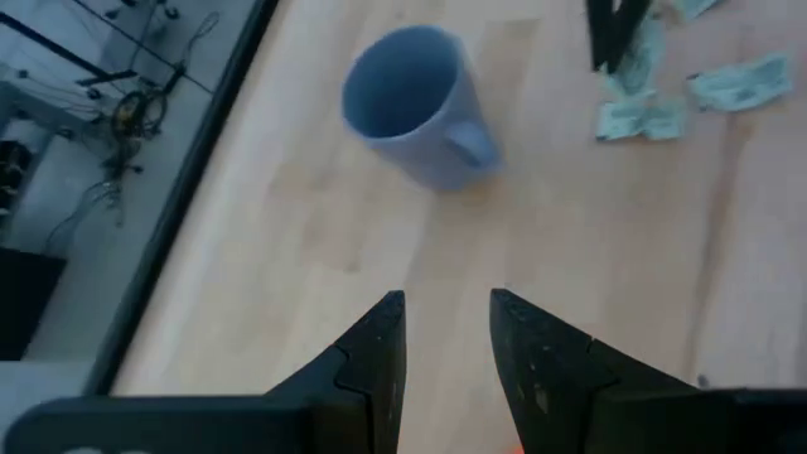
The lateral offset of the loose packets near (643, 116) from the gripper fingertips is 15.4 cm to the right.
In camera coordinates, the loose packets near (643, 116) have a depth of 28.1 cm.
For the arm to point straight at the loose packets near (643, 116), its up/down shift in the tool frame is 3.4 cm up.
